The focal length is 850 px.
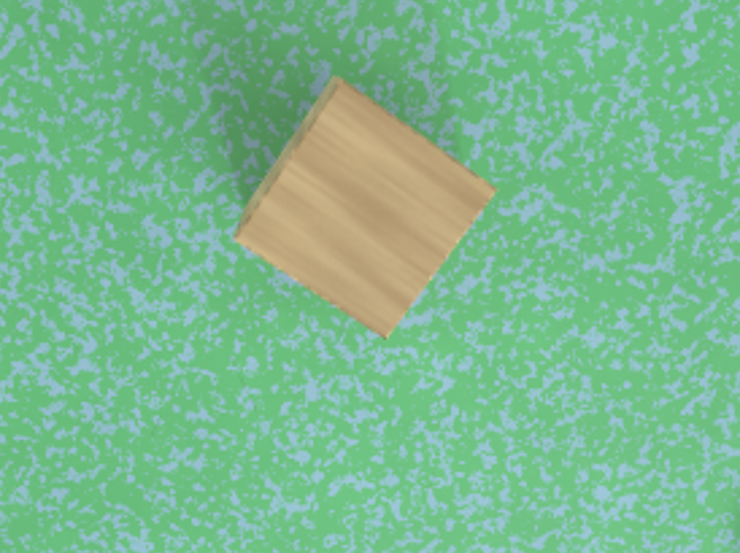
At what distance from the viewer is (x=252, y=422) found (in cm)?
25.8

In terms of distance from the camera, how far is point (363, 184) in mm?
198

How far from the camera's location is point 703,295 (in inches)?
10.24

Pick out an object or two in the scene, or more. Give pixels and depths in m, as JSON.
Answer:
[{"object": "block", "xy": [360, 209], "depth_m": 0.200}]

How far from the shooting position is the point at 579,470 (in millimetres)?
271
